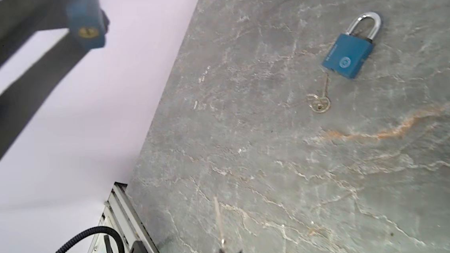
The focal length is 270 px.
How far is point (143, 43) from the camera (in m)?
0.628
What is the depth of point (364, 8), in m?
0.280
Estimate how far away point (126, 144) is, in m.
0.646
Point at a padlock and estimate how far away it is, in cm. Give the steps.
Pixel: (347, 55)
Edge pixels: (341, 34), (370, 52)
Span in the image = sqrt((370 - 341)^2 + (52 - 34)^2) = 34 px
True span ≈ 3.4 cm
Distance = focal length * true span / span in the image = 270 * 3.4 / 34 = 27.0 cm
